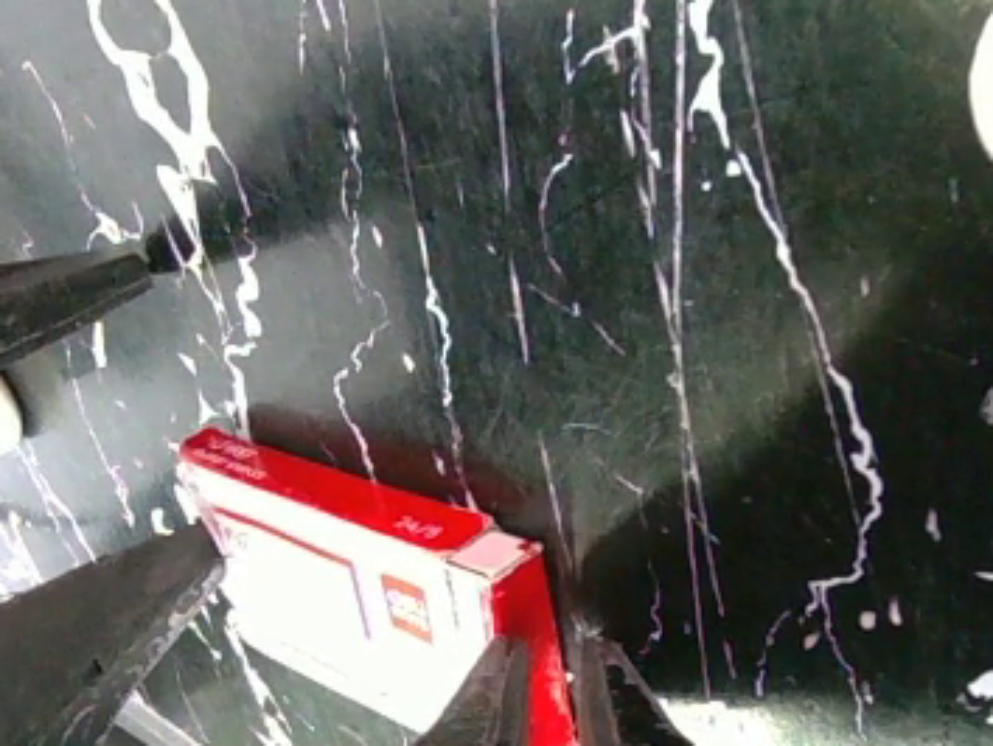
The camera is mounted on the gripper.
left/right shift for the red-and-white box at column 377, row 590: Left by 2.7 centimetres
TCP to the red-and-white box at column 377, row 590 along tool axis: 1.5 centimetres
